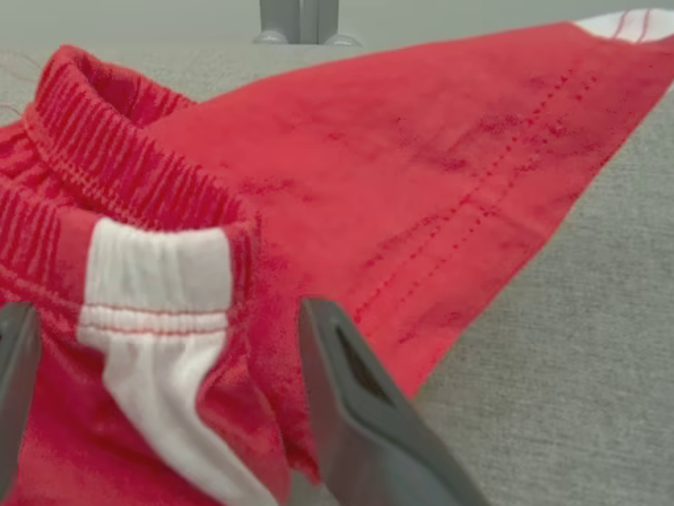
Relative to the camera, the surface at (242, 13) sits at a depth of 0.643 m.
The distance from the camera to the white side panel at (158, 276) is 0.101 m.
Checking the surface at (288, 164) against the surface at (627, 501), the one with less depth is the surface at (288, 164).
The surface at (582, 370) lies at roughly 0.188 m from the camera.
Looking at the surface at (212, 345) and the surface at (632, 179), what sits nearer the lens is the surface at (212, 345).
